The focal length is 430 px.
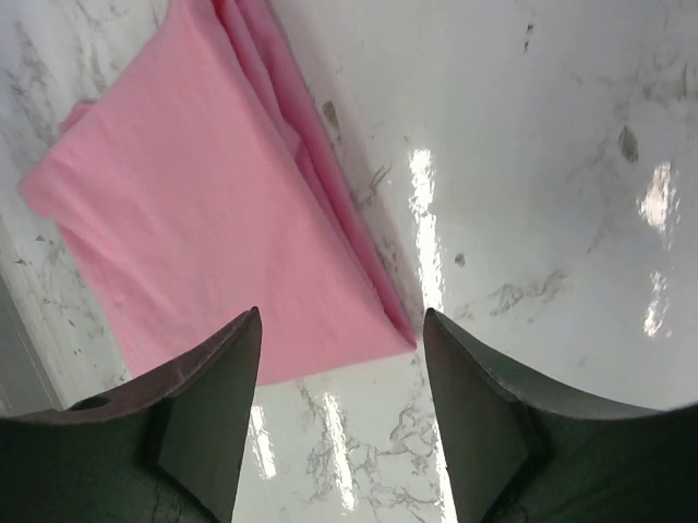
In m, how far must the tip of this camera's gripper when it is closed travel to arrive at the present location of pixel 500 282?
0.087

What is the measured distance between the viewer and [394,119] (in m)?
0.196

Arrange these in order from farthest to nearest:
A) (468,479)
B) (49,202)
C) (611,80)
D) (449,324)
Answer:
(49,202), (611,80), (449,324), (468,479)

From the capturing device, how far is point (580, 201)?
16.9 cm

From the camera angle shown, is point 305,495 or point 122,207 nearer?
point 122,207

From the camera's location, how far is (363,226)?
0.222 m

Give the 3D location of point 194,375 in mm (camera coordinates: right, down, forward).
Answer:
(-32, 24, 90)

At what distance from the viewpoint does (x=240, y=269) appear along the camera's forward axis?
24.1 cm

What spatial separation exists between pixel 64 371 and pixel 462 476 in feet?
1.748

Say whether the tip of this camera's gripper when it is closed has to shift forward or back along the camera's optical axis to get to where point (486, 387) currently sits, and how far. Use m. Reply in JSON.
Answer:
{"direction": "back", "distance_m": 0.065}

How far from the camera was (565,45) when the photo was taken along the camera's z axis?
0.507 feet

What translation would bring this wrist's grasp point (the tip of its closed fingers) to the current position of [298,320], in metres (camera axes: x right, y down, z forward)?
(-0.025, 0.011, 0.085)

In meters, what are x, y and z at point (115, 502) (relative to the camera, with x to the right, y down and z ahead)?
(-0.033, 0.035, 0.061)

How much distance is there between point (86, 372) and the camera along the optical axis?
18.16 inches

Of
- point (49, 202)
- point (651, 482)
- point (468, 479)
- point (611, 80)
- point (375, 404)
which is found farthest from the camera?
point (49, 202)

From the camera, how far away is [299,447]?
315mm

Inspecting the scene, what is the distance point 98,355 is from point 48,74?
0.265 metres

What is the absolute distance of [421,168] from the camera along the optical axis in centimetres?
19.7

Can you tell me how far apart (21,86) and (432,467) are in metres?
0.421

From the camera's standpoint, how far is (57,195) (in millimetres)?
295

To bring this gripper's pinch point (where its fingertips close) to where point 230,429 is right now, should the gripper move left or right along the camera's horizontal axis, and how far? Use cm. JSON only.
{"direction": "left", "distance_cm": 2.8}

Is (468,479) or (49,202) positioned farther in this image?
(49,202)

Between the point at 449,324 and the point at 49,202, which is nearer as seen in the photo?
the point at 449,324

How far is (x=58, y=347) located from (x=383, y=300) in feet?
1.435

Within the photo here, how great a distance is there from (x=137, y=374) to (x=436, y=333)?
0.921 ft

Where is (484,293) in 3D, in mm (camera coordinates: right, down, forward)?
(65, 15, 202)

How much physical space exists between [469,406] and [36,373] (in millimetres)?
607
